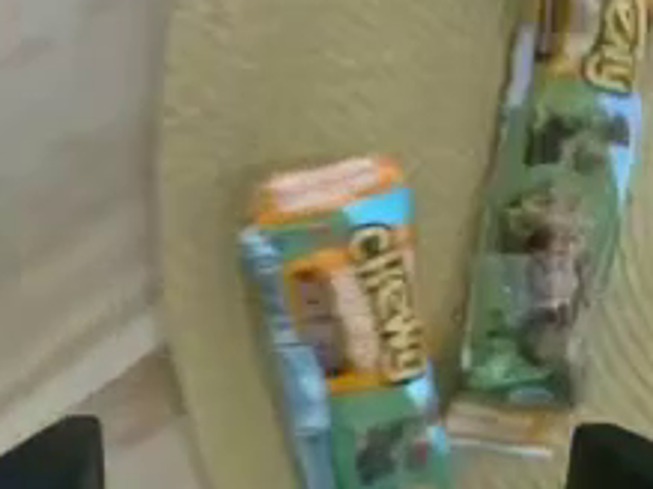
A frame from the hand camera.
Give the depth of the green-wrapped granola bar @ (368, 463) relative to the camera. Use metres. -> Somewhere near 0.217 m.
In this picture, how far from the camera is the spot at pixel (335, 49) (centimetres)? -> Around 22.8 cm.
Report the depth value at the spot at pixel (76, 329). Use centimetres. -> Roughly 20.1 cm from the viewpoint.
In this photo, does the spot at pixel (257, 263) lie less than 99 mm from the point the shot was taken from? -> No.
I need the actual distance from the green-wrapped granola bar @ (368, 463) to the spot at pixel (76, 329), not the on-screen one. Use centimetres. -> Approximately 7.2 cm.
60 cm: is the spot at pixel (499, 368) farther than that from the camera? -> No.
